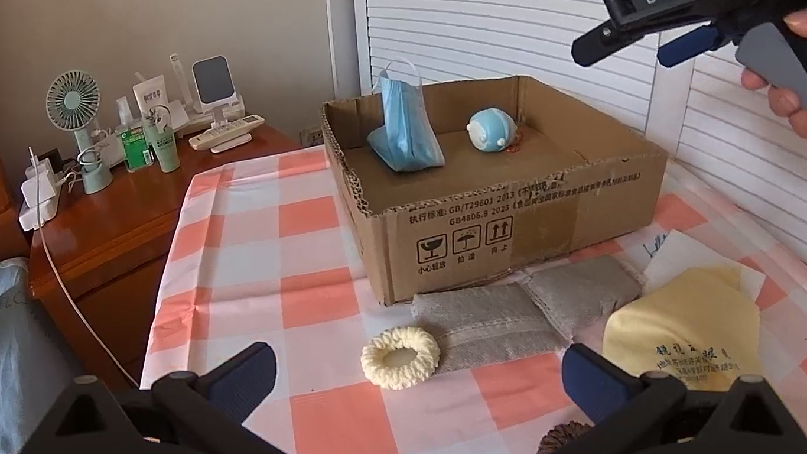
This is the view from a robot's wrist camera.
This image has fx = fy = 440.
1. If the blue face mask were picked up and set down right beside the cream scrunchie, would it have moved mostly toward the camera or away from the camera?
Toward the camera
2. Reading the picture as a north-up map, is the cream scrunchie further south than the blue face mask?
Yes
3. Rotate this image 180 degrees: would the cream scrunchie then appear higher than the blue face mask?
Yes
